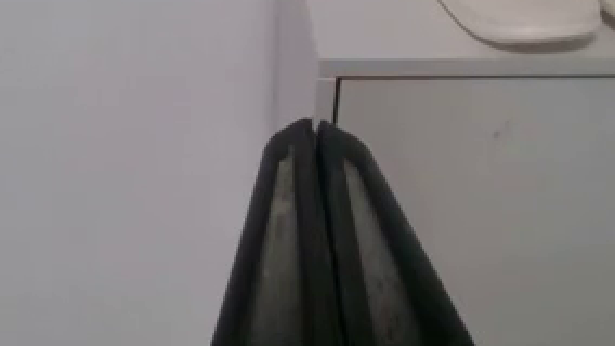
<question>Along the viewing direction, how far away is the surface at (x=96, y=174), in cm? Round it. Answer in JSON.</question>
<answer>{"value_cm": 59}</answer>
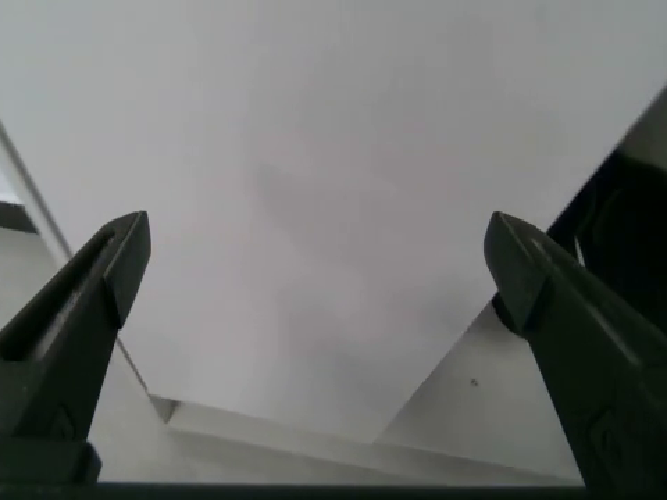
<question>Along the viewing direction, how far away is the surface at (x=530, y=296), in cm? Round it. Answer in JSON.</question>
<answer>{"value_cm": 11}</answer>
